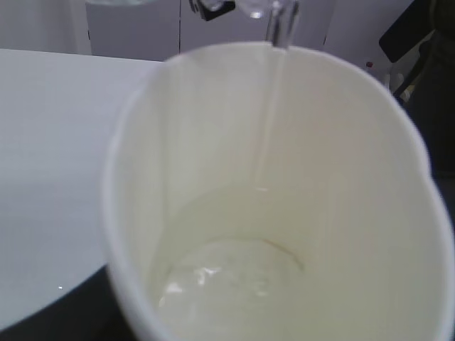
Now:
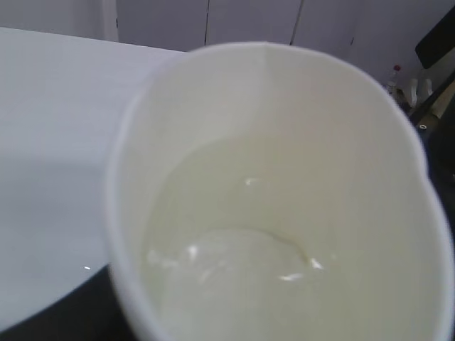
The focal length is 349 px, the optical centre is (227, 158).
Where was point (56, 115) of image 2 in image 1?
[23, 134]
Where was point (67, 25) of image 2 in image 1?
[37, 41]
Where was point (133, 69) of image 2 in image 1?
[101, 82]
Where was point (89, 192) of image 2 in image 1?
[60, 210]
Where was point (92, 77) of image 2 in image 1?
[60, 93]
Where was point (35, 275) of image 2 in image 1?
[6, 299]
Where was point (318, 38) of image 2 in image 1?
[290, 39]
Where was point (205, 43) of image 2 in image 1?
[180, 51]
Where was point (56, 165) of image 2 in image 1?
[25, 185]
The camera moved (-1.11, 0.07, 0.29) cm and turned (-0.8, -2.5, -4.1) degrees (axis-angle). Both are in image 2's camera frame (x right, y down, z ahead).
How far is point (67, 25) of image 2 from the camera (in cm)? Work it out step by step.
In image 1: (37, 41)
Lens distortion: small
Corrected for the turn = (37, 41) rotated by (0.8, 2.5, 4.1) degrees = (64, 26)
Parallax in x = 64 − 67 = -3 px, too small to triangulate
Depth ≈ 118.6 cm
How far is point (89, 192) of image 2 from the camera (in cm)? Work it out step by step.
In image 1: (60, 210)
Lens distortion: small
Corrected for the turn = (60, 210) rotated by (0.8, 2.5, 4.1) degrees = (76, 193)
Parallax in x = 76 − 89 = -13 px
Pixels from centre = 76 − 227 = -151 px
Depth = (focal length × move right − pixels from centre × move ahead) ÷ parallax = (349 × (-1.11) − (-151) × 0.29) ÷ (-13) = (-387.39 − (-43.79)) ÷ (-13) = -343.6 ÷ (-13) = 26.4 cm
